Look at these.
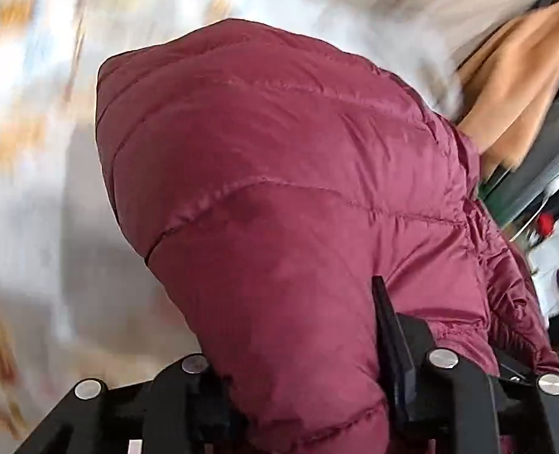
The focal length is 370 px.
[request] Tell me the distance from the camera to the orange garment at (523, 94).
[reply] approximately 27.1 inches
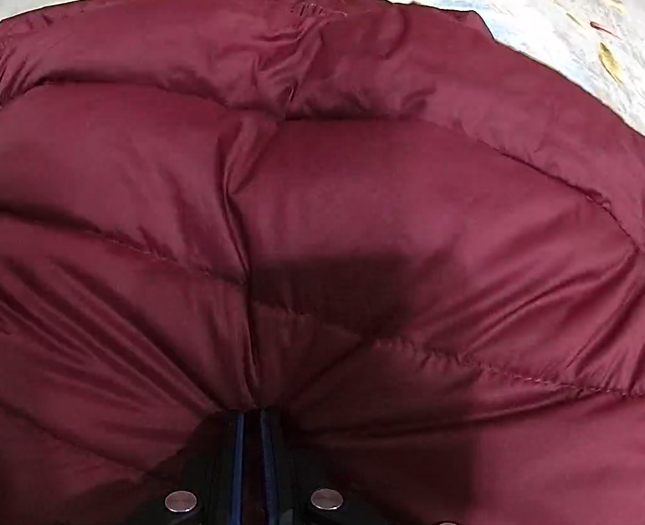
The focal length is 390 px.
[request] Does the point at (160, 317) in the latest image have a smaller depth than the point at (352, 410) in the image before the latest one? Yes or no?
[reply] no
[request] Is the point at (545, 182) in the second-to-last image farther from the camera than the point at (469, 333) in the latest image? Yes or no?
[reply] yes
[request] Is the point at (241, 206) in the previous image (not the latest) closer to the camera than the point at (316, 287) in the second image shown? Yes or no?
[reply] yes
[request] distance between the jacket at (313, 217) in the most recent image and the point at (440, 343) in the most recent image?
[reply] approximately 2.0 inches
